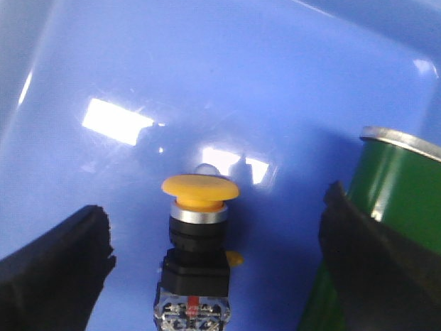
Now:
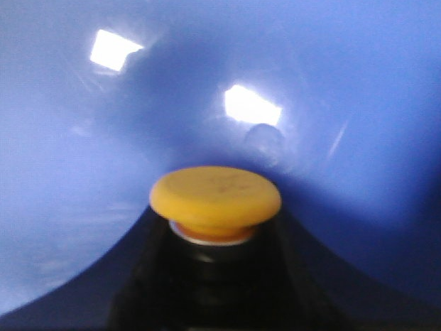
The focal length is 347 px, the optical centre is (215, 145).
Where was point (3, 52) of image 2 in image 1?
[43, 121]
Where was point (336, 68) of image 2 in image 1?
[247, 129]
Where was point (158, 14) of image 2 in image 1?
[139, 99]
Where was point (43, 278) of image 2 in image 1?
hidden
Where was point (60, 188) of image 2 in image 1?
[71, 207]
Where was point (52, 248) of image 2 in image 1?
hidden
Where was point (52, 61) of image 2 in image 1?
[73, 126]
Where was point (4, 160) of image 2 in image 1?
[37, 188]
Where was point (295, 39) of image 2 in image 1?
[222, 112]
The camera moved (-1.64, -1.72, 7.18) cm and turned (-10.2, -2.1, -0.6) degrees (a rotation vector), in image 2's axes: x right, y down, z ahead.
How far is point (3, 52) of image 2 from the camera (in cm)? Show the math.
Same point in image 1: (43, 121)
Lens distortion: small
With the camera's turn undone = (43, 121) rotated by (10.2, 2.1, 0.6) degrees = (54, 57)
Disparity in x = 54 − 3 = 51 px
Pixels from centre = 54 − 215 = -161 px
Depth = (focal length × move right − pixels from centre × move ahead) / disparity = (347 × (-1.64) − (-161) × 7.18) / 51 = (-569.08 − (-1155.98)) / 51 = 586.9 / 51 = 11.5 cm
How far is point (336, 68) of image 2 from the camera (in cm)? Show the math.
Same point in image 1: (247, 129)
Lens distortion: small
With the camera's turn undone = (247, 129) rotated by (10.2, 2.1, 0.6) degrees = (261, 66)
Disparity in x = 261 − 336 = -75 px
Pixels from centre = 261 − 215 = 46 px
Depth = (focal length × move right − pixels from centre × move ahead) / disparity = (347 × (-1.64) − 46 × 7.18) / (-75) = (-569.08 − 330.28) / (-75) = -899.36 / (-75) = 12.0 cm
